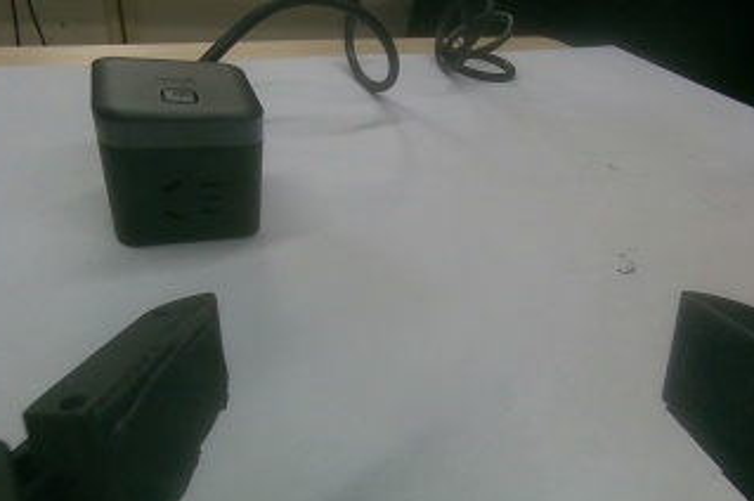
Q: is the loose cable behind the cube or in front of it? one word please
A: behind
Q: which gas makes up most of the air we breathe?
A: nitrogen
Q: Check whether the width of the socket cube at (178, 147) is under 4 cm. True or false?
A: false
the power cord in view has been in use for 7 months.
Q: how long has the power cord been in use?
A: 7 months
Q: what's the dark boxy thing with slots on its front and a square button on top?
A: a cube power outlet
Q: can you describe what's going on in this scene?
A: a dark cube-shaped power outlet sits on a white tabletop, with a dark cord curling away toward the far edge. two dark gripper fingers reach in from the bottom left and right, with nothing held between them. the white surface is mostly clear apart from a few small dark marks on the right.
